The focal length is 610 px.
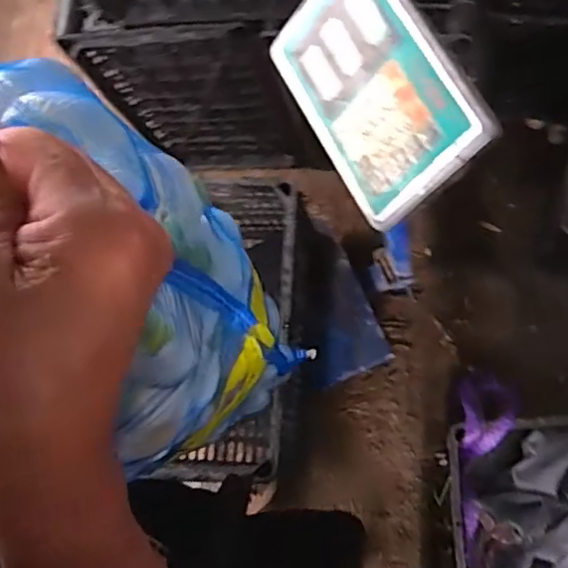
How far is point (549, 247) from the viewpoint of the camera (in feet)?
4.137

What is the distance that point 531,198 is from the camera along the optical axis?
131.3cm

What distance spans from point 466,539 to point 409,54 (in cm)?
80.3

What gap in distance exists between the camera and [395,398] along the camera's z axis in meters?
1.112

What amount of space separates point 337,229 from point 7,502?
1.031 meters

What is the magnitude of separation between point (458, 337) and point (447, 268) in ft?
0.499

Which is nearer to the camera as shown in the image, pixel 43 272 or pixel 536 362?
pixel 43 272

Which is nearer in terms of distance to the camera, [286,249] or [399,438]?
[286,249]

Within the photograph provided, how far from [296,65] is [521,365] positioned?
82.1cm

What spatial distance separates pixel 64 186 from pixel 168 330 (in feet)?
0.364

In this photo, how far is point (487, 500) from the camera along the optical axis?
102.8 cm

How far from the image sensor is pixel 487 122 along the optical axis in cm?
49.5

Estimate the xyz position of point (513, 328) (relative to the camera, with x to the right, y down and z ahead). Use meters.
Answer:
(0.480, 0.093, 1.219)

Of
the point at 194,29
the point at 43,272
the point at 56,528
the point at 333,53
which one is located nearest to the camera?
the point at 43,272

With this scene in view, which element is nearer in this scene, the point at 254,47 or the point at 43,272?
the point at 43,272

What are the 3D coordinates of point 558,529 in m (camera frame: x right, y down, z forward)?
(0.468, 0.418, 0.981)

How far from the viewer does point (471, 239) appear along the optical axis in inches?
49.79

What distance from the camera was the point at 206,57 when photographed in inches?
38.12

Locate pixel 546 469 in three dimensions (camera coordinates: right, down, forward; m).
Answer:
(0.455, 0.320, 1.000)

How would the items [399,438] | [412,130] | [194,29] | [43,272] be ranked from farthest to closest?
[399,438], [194,29], [412,130], [43,272]

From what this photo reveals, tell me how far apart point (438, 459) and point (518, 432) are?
0.226m

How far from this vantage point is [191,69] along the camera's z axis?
0.998 metres

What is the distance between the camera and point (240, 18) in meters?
0.854
